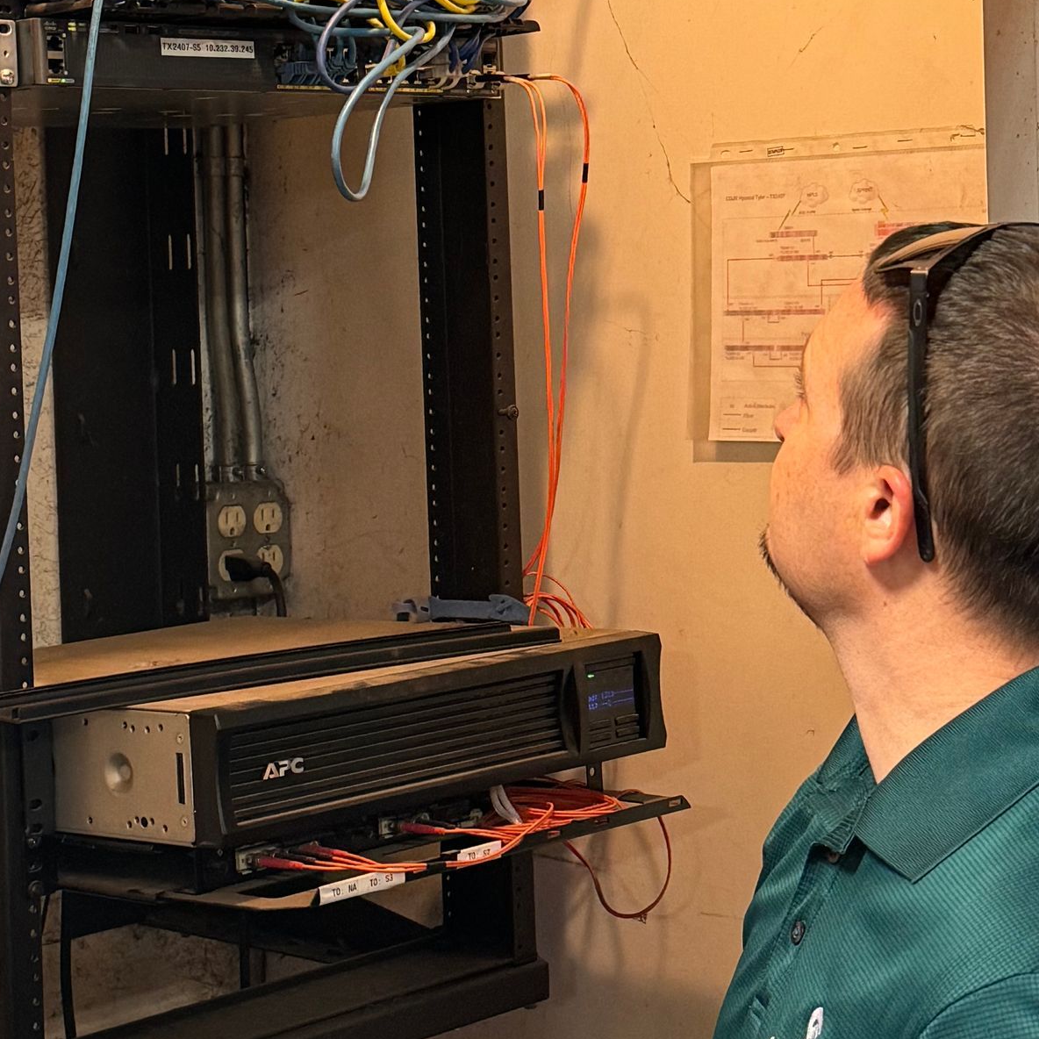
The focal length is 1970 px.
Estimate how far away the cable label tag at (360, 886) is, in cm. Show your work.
Opposite edges: (316, 894), (404, 874)
Real span ≈ 7.8 cm
Apparent span = √((404 − 316)² + (894 − 874)²) = 90 px
Depth = focal length × real span / apparent span = 1970 × 7.8 / 90 = 170.7 cm
